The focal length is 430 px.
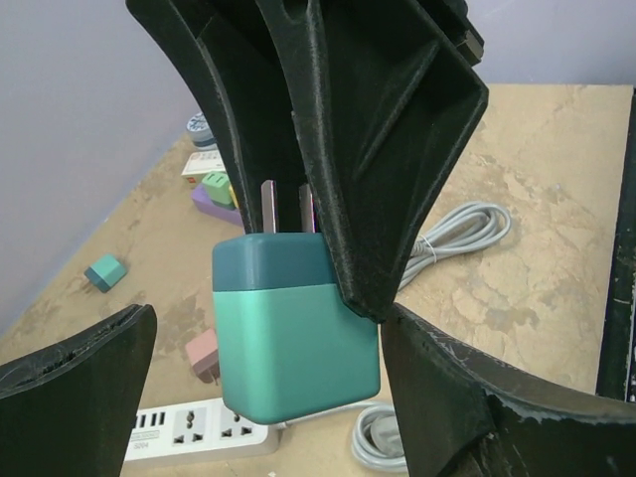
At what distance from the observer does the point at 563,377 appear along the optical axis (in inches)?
15.15

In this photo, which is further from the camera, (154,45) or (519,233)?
(154,45)

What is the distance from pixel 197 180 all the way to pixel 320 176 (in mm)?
606

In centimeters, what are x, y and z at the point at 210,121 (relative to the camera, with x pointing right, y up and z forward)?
(-3.6, 3.8, 13.9)

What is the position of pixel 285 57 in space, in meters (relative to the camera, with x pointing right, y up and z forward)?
(-0.008, 0.046, 0.107)

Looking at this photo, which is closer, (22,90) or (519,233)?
(519,233)

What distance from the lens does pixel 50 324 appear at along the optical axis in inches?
22.63

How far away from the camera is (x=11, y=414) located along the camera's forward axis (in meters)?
0.068

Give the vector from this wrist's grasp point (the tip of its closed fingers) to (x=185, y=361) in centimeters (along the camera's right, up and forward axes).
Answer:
(-13.6, -11.6, 33.7)

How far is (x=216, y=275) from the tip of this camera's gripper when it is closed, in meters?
0.042

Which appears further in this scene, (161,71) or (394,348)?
(161,71)

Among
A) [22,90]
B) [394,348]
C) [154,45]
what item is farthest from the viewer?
[154,45]

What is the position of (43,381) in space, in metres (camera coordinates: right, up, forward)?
(-0.053, -0.028, 0.078)

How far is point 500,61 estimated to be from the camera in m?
0.670

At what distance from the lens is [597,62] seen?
2.046ft

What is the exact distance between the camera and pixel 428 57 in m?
0.122

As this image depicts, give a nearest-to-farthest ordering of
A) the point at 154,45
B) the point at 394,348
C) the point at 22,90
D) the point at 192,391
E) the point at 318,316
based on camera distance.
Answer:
the point at 318,316, the point at 394,348, the point at 192,391, the point at 22,90, the point at 154,45

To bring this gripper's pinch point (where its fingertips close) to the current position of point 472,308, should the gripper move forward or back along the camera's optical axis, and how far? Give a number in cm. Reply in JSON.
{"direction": "forward", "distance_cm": 30.0}

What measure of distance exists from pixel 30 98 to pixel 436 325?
61.3cm

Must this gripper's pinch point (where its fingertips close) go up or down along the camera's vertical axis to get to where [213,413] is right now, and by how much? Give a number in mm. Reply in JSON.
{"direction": "down", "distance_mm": 143}

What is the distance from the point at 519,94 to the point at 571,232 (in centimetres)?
26.6

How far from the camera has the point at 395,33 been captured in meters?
0.122

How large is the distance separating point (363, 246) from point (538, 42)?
0.665m

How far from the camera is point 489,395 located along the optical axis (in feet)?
0.243

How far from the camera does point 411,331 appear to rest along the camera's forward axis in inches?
4.60

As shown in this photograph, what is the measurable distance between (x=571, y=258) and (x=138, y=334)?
17.97 inches

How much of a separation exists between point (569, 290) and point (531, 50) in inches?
15.35
